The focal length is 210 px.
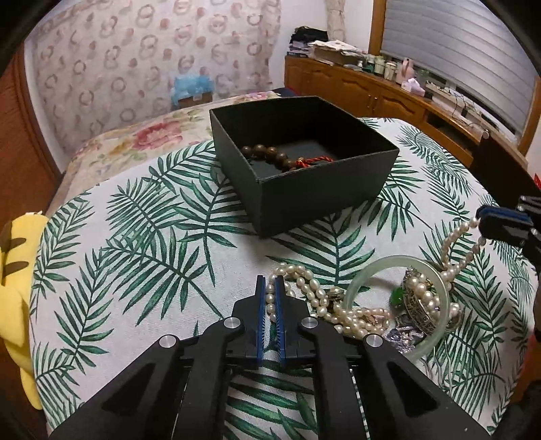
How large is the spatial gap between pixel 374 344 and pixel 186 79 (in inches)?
81.70

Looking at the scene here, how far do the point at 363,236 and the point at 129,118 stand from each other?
6.760ft

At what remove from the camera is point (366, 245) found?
152mm

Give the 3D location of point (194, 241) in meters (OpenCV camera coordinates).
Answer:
(-0.057, 0.008, 0.150)

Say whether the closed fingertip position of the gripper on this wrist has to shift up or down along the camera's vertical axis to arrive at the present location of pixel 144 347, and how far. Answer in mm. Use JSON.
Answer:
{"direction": "down", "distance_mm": 39}

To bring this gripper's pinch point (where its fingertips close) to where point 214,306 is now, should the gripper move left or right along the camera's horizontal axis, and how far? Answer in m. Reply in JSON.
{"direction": "left", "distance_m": 0.035}

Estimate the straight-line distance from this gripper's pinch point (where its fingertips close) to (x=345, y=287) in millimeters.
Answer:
51

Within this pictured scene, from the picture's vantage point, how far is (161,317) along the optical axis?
0.113 meters

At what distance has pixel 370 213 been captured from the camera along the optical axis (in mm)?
172

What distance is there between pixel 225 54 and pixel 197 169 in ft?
6.384

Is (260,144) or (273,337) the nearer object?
(273,337)

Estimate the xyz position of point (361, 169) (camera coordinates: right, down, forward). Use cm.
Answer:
(6.5, -4.4, 13.6)

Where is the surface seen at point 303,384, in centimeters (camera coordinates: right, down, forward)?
(1.8, 8.7, 9.4)

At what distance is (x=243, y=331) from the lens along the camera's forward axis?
0.077 meters

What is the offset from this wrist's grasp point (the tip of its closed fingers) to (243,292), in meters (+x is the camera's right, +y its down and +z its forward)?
(-0.017, 0.004, -0.003)

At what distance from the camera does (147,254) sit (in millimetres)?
140

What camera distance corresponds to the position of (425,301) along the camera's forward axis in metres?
0.094

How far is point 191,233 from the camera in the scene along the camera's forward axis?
15.4 centimetres

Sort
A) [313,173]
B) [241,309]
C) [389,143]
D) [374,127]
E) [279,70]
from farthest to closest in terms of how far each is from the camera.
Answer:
[279,70]
[374,127]
[389,143]
[313,173]
[241,309]

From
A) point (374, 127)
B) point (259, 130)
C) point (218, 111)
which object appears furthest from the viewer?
point (374, 127)

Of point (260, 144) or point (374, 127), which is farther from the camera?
point (374, 127)

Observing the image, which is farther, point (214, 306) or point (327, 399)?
point (214, 306)

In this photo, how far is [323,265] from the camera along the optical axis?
0.463ft

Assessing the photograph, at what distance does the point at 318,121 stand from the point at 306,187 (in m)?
0.143

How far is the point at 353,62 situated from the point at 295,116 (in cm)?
166.9

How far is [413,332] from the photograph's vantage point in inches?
3.85

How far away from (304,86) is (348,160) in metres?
2.010
